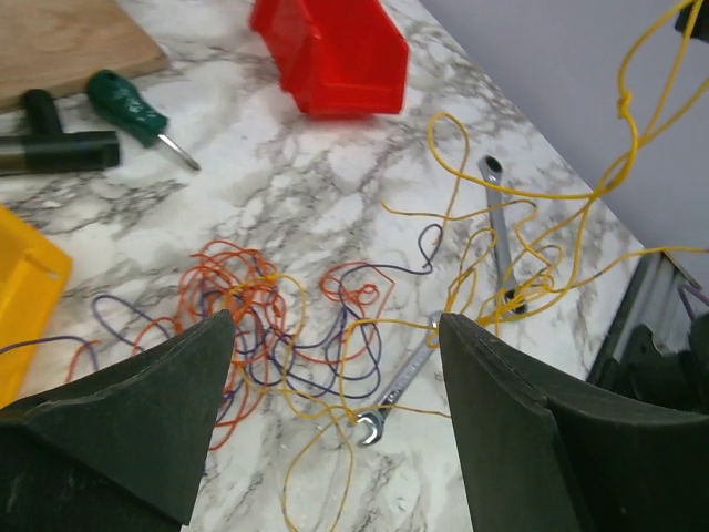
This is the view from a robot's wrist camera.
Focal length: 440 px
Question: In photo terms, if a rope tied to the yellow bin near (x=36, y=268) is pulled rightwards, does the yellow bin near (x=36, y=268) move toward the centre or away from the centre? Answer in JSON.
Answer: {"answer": "toward the centre"}

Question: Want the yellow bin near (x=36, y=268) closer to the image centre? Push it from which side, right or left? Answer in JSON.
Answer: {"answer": "left"}

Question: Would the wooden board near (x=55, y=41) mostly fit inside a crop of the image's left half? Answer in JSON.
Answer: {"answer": "yes"}

